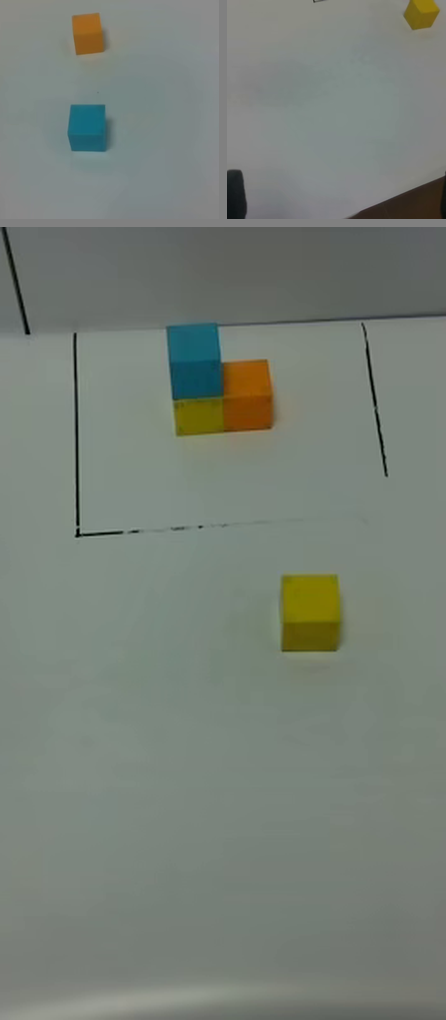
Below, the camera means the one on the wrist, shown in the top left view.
Query: Grasp planning: width of the orange cube @ 88,34? Measure in centimeters.
Result: 4.6 centimetres
Query: What size is the orange cube @ 88,34 along its longest edge? Measure in centimeters.
Result: 6.6 centimetres
Query: I need the width of the blue cube @ 88,127. Measure in centimeters.
Result: 4.9 centimetres
